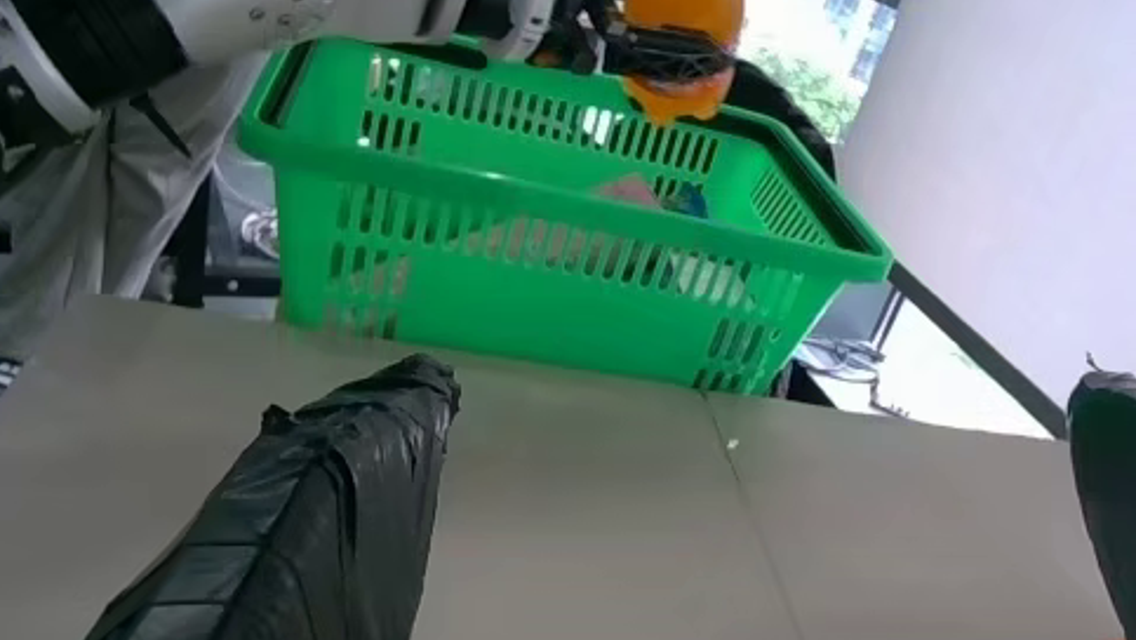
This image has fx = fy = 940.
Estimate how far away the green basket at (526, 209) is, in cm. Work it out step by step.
Actual size: about 35.2 cm
Edges: (276, 170), (887, 266)
Apparent size = sqrt((887 - 276)^2 + (266 - 170)^2) = 618 px
Depth = focal length * actual size / apparent size = 940 * 35.2 / 618 = 53.5 cm
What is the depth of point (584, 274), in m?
0.536
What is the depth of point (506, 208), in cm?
47.9
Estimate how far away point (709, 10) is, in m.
0.411
